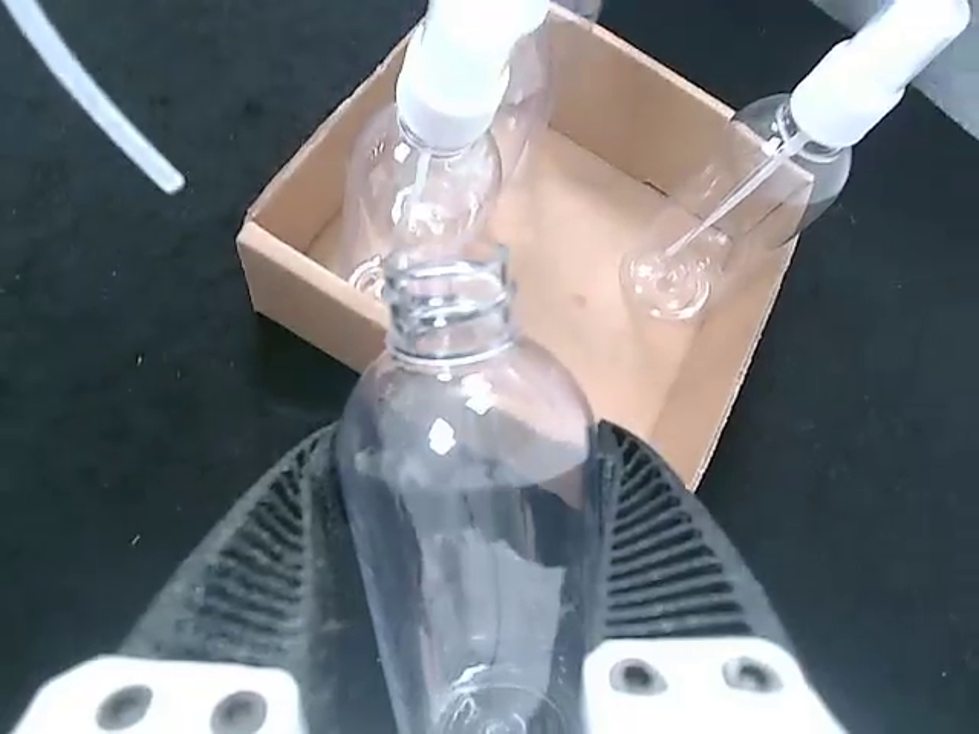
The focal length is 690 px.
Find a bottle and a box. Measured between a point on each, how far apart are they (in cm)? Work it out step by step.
Bottle: pixel (467, 444), depth ≈ 10.9 cm
Box: pixel (630, 126), depth ≈ 28.5 cm
Difference in the image plane ≈ 12.6 cm
Depth difference = 28.5 - 10.9 = 17.6 cm
Total distance = sqrt(difference in the image plane^2 + depth difference^2) = sqrt(12.6^2 + 17.6^2) = 21.6 cm
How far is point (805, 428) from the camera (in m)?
0.279
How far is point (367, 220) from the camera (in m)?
0.190
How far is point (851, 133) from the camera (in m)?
0.193
